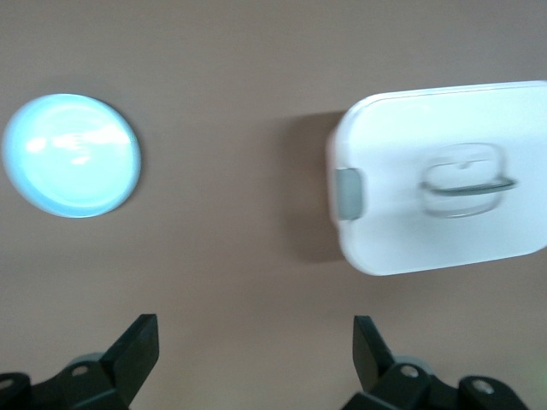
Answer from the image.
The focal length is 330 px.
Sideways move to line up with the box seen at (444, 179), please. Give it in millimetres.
Estimate: 229 mm to the right.

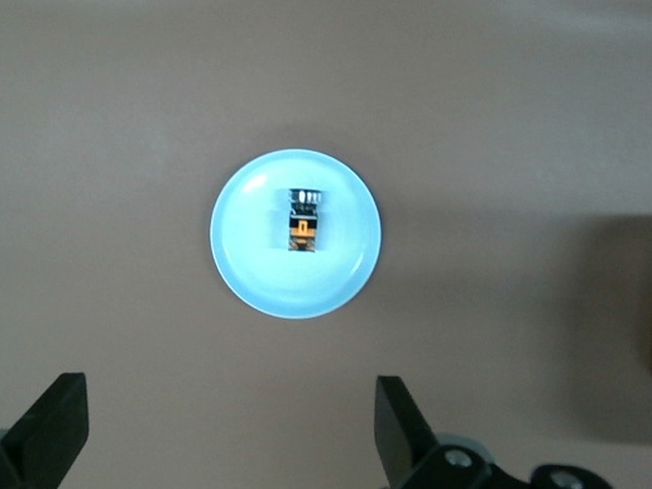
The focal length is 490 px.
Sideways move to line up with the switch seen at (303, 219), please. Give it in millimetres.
Estimate: 54 mm to the right.

